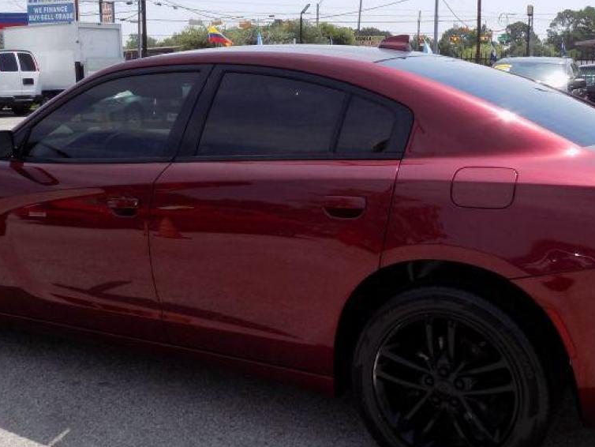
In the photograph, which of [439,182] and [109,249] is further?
[109,249]

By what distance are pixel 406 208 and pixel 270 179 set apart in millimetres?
593

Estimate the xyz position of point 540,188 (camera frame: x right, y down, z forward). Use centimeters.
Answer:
(79, -11, 266)

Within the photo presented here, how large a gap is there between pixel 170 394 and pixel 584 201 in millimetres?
2099

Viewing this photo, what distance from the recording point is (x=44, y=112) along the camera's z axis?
3987 mm

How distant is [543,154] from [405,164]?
1.55 feet

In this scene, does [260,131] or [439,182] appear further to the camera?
[260,131]

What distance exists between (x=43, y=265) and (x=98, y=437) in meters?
0.91

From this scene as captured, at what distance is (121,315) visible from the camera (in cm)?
365

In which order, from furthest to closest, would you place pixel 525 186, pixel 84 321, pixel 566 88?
pixel 566 88 → pixel 84 321 → pixel 525 186

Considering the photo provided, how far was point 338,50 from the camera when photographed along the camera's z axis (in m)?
3.62

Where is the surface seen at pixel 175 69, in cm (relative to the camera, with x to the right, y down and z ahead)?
(-54, -68, 366)

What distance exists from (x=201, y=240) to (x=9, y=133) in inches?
53.4

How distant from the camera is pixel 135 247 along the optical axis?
11.5 feet

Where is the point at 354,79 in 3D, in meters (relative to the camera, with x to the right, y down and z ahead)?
(0.22, -0.55, 3.18)

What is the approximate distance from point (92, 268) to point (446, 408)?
1697mm

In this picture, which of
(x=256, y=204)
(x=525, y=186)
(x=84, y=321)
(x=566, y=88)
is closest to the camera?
(x=525, y=186)

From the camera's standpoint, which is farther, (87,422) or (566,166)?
(87,422)

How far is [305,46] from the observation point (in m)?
3.68

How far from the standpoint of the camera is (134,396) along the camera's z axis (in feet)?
12.4

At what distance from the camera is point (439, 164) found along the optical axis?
2870 millimetres

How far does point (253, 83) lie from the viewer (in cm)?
343

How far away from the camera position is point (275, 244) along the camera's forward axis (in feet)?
10.3
